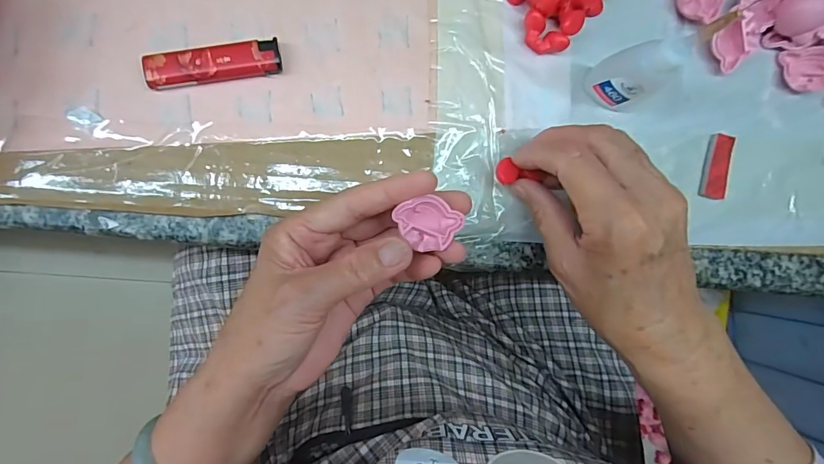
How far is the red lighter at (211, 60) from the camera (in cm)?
24.8
